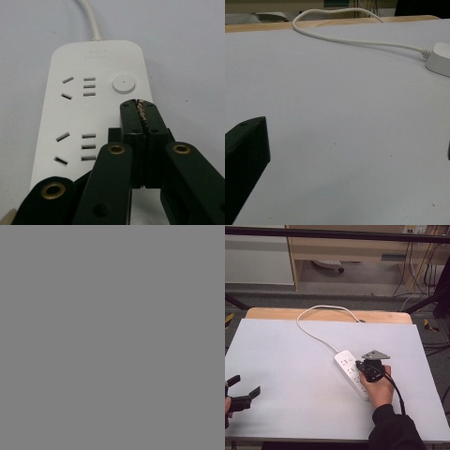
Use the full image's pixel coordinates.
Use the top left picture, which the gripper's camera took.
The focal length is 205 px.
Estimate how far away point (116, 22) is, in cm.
22.5
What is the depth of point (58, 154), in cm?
10.5
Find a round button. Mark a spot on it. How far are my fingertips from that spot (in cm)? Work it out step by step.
Where the fingertips would meet: pixel (134, 124), depth ≈ 11.2 cm
Round button: pixel (123, 84), depth ≈ 12.7 cm
Ahead = object depth - fingertip depth = 12.7 - 11.2 = 1.5 cm
Right of the fingertips ≈ -0.6 cm
Down from the fingertips ≈ -2.4 cm
Total distance = sqrt(ahead^2 + right^2 + down^2) = sqrt(1.5^2 + (-0.6)^2 + (-2.4)^2) = 2.9 cm
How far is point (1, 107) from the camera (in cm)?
16.2
